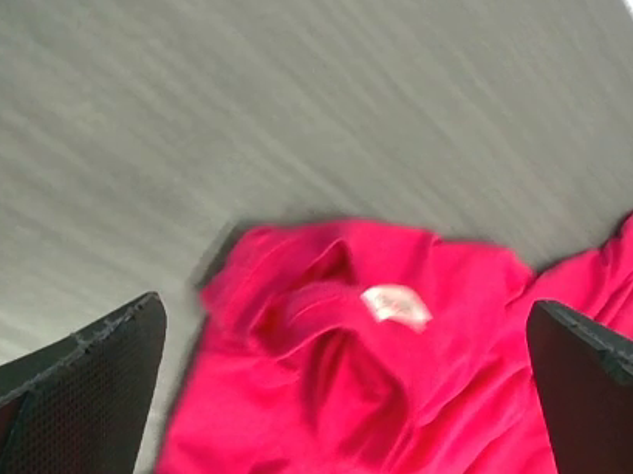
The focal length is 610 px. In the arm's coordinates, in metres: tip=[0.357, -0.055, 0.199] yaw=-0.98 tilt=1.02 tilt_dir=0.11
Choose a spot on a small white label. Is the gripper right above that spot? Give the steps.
Small white label: pixel (389, 301)
Spot straight below the gripper: (124, 268)
Error right in the picture ≈ 0.121 m
Error up in the picture ≈ -0.019 m
Picture right, in the arm's axes = (cos(yaw), sin(yaw)) = (cos(-0.98), sin(-0.98)) = (0.557, -0.830)
Picture up, in the arm's axes = (-sin(yaw), cos(yaw)) = (0.830, 0.557)
Move = error right · picture right + error up · picture up = 0.121 · (0.557, -0.830) + (-0.019) · (0.830, 0.557) = (0.052, -0.111) m
Goal = tip + move = (0.357, -0.055) + (0.052, -0.111) = (0.409, -0.166) m
Distance to move = √(0.052² + (-0.111)²) = 0.123 m
Lined up (within 0.02 m)? 0.123 ≥ 0.02, so no
